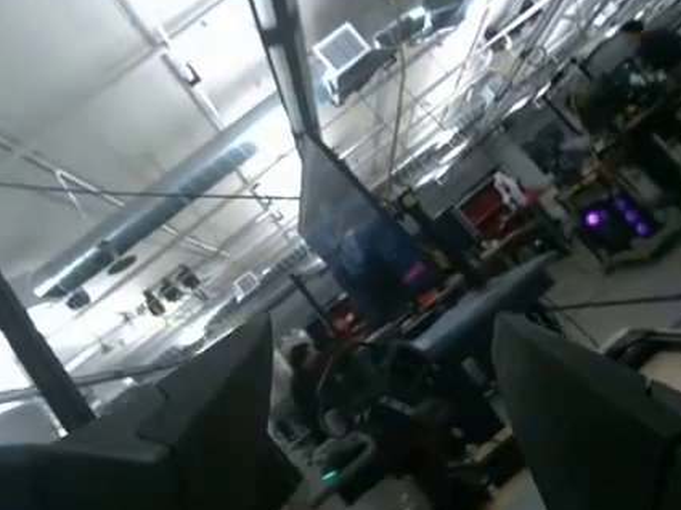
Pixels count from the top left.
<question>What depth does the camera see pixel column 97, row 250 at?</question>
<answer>approx. 12.3 ft</answer>
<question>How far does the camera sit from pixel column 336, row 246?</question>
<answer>approx. 4.7 ft</answer>
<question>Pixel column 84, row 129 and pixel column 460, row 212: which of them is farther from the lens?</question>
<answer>pixel column 460, row 212</answer>
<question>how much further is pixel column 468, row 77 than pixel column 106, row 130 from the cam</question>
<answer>approx. 5.6 ft</answer>
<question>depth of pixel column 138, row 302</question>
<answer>approx. 15.2 ft</answer>
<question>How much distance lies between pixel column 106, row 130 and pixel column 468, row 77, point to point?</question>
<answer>approx. 10.9 ft</answer>
